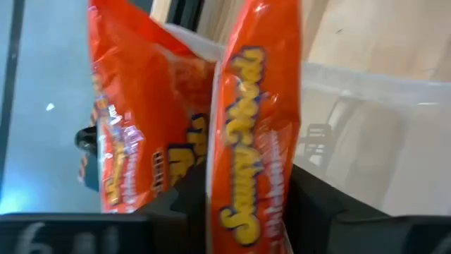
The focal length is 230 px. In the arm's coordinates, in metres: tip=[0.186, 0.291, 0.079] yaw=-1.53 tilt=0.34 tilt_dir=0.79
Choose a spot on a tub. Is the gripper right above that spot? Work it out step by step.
Tub: pixel (373, 121)
Where the gripper would land: (248, 168)
Gap right in the image ≈ 0.084 m
Gap up in the image ≈ 0.019 m
Image right, in the arm's axes = (cos(yaw), sin(yaw)) = (cos(-1.53), sin(-1.53)) = (0.041, -0.999)
Image up, in the arm's axes = (-sin(yaw), cos(yaw)) = (0.999, 0.041)
Move = gap right · image right + gap up · image up = 0.084 · (0.041, -0.999) + 0.019 · (0.999, 0.041) = (0.022, -0.083) m
Goal = tip + move = (0.186, 0.291) + (0.022, -0.083) = (0.208, 0.208) m
Length of the move = √(0.022² + (-0.083)²) = 0.086 m
Lined up (within 0.02 m)? 0.086 ≥ 0.02, so no
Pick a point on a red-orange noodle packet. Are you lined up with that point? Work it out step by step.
Red-orange noodle packet: pixel (254, 134)
Where the gripper would land: (248, 168)
Gap right in the image ≈ 0.009 m
Gap up in the image ≈ 0.022 m
Image right, in the arm's axes = (cos(yaw), sin(yaw)) = (cos(-1.53), sin(-1.53)) = (0.041, -0.999)
Image up, in the arm's axes = (-sin(yaw), cos(yaw)) = (0.999, 0.041)
Move = gap right · image right + gap up · image up = 0.009 · (0.041, -0.999) + 0.022 · (0.999, 0.041) = (0.022, -0.008) m
Goal = tip + move = (0.186, 0.291) + (0.022, -0.008) = (0.208, 0.283) m
Length of the move = √(0.022² + (-0.008)²) = 0.023 m
Lined up (within 0.02 m)? 0.023 ≥ 0.02, so no
